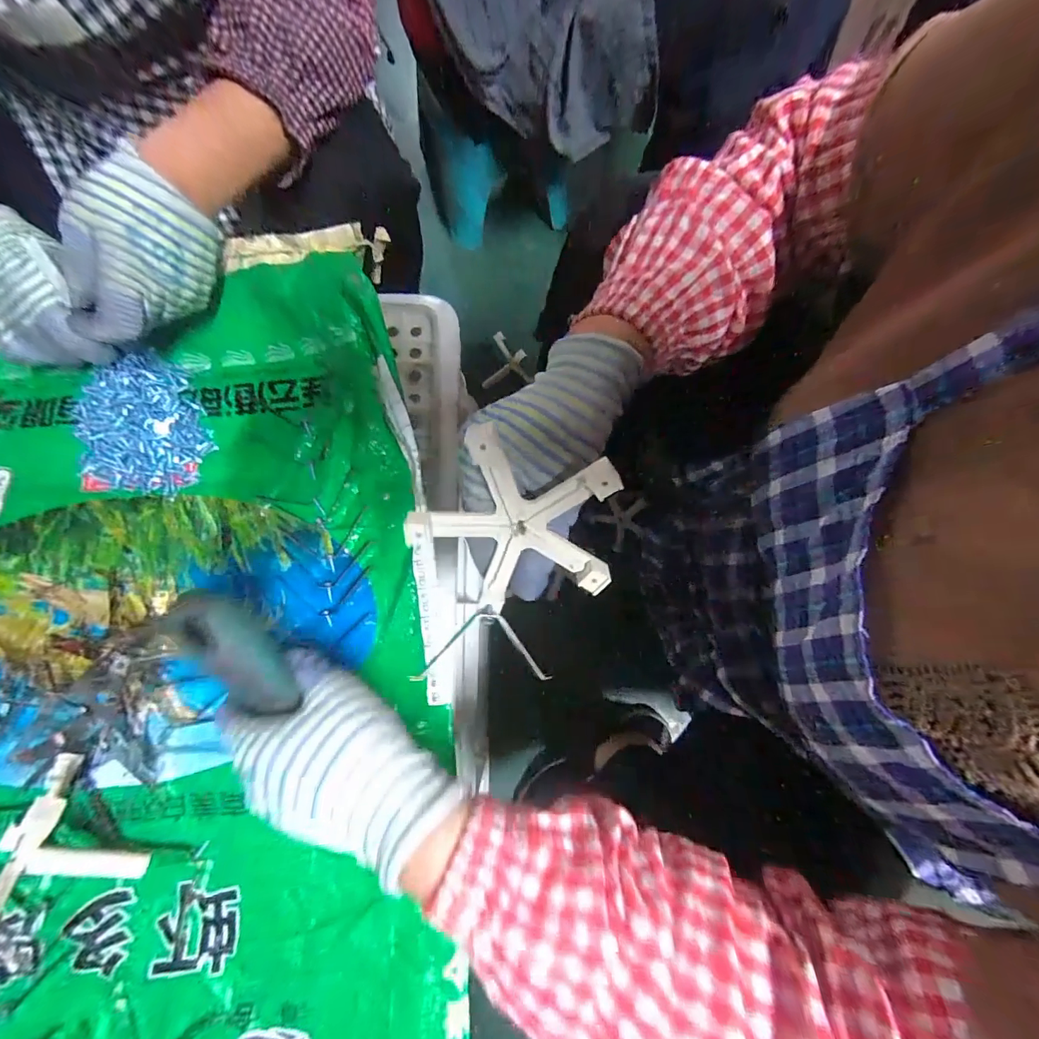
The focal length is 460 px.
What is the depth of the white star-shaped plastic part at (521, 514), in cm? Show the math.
Edges: (407, 543), (619, 480)
Actual size ≈ 11.4 cm
Size in pixels = √((619 − 407)² + (543 − 480)²) = 221 px
Distance = focal length × actual size ÷ size in pixels = 460 × 11.4 ÷ 221 = 23.7 cm
